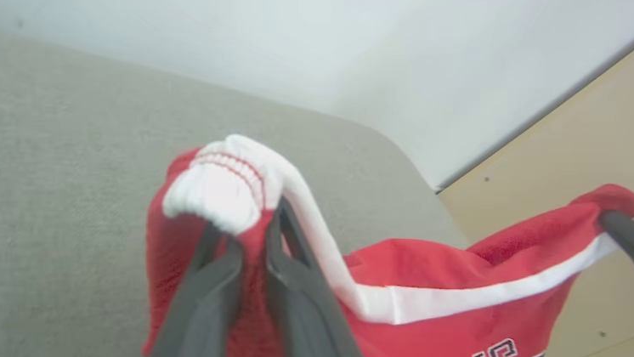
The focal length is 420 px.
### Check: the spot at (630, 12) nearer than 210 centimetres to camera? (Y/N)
Y

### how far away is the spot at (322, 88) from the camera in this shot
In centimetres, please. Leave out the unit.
75.2

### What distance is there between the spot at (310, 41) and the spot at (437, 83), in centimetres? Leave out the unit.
37.1

